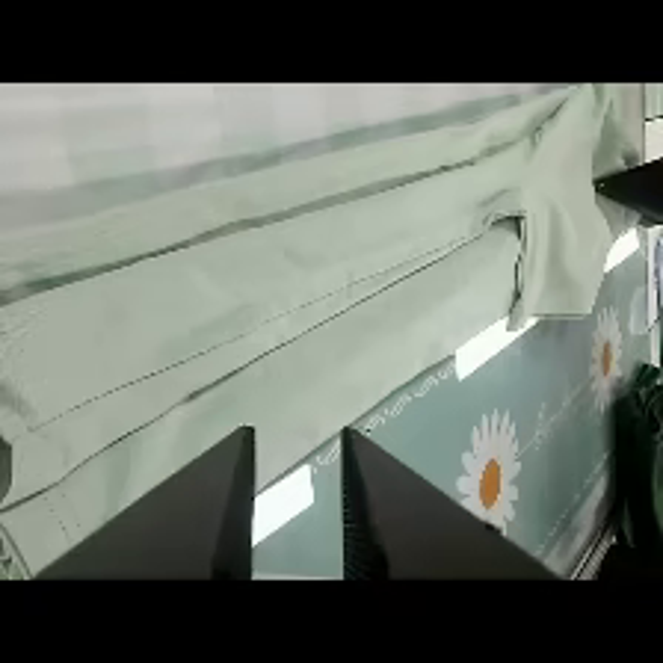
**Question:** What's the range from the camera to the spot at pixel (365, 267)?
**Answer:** 396 mm

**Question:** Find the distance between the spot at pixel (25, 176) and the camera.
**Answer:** 240 mm

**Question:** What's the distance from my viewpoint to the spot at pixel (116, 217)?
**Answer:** 269 mm

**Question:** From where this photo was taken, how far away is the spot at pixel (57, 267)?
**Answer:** 251 mm

